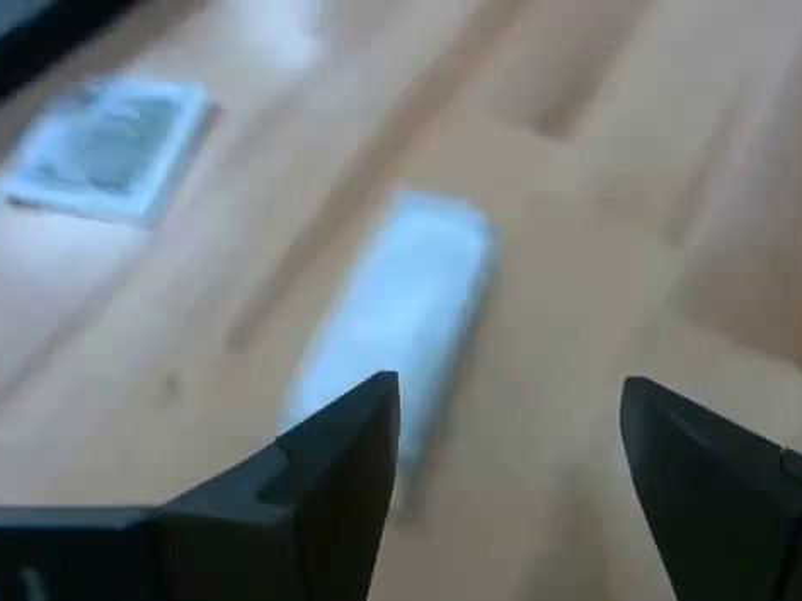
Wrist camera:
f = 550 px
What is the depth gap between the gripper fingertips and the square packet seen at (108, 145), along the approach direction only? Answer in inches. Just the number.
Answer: 3.7
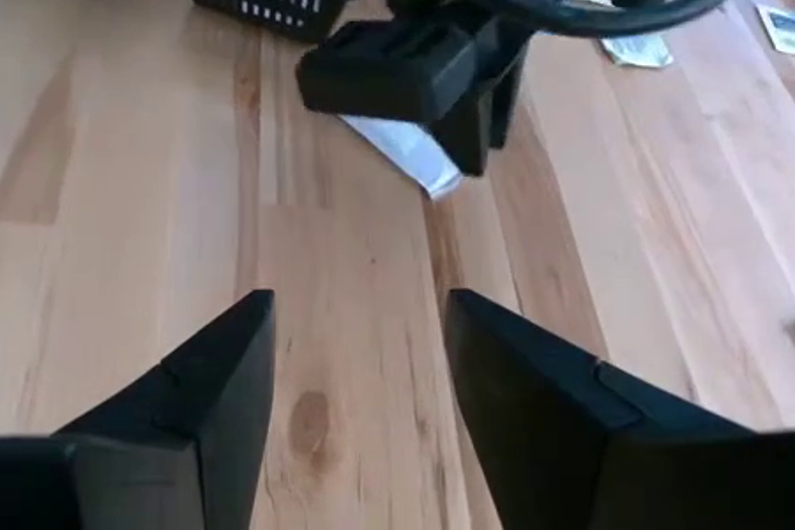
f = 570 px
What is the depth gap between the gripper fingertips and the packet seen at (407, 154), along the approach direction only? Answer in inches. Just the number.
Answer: 8.6
